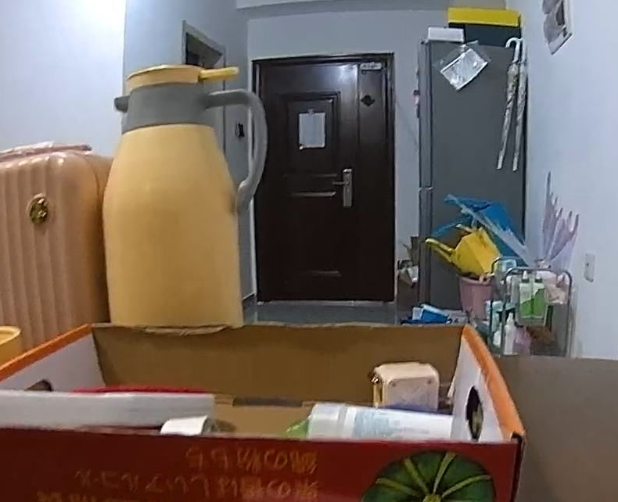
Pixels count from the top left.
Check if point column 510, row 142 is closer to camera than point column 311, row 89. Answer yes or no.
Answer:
Yes.
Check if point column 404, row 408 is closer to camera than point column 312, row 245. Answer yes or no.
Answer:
Yes.
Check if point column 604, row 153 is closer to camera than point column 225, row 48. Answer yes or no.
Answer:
Yes.
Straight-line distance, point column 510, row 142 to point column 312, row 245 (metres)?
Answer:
2.24
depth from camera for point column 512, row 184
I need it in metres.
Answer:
2.92
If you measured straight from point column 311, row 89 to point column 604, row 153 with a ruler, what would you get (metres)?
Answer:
3.42
